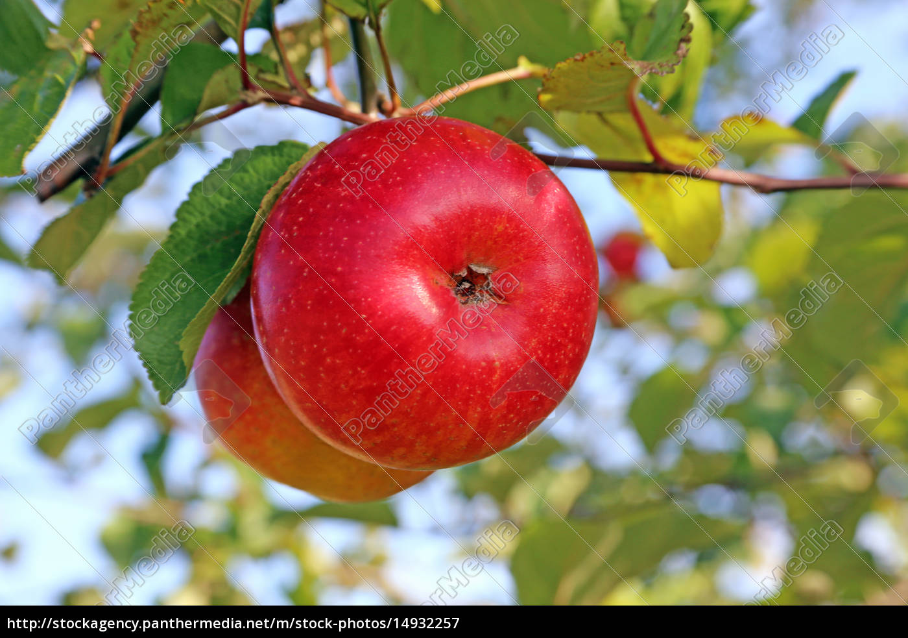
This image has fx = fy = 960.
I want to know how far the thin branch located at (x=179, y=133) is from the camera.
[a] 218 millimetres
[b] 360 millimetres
[a] 218 millimetres
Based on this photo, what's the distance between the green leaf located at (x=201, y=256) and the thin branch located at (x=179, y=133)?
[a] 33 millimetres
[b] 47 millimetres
[a] 33 millimetres
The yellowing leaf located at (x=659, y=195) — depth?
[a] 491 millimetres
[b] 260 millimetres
[b] 260 millimetres
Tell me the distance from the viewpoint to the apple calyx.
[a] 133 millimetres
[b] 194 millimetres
[b] 194 millimetres
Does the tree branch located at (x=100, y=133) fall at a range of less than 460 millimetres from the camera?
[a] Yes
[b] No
[a] Yes
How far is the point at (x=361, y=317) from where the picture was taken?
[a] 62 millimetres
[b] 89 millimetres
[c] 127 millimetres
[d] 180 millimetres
[d] 180 millimetres
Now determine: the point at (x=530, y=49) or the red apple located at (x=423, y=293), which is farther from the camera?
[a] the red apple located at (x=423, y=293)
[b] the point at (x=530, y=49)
[b] the point at (x=530, y=49)
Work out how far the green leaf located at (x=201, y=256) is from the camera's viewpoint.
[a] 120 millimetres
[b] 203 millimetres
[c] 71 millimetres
[b] 203 millimetres
